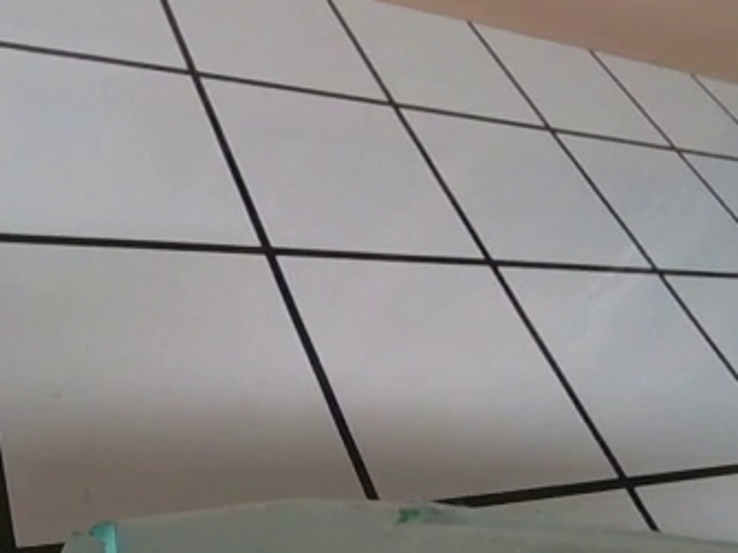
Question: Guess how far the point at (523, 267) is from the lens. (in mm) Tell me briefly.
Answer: About 361 mm from the camera.

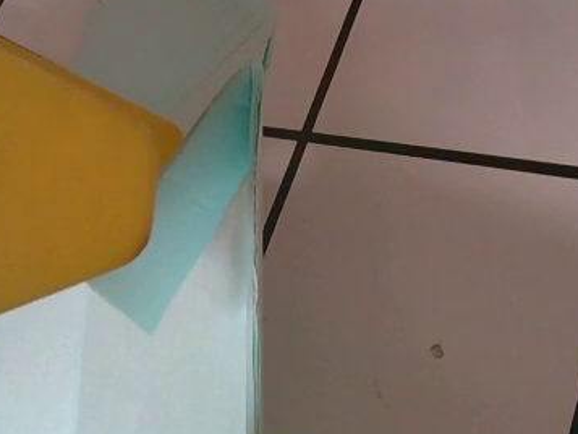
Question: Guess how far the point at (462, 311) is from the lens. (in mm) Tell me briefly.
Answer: About 177 mm from the camera.

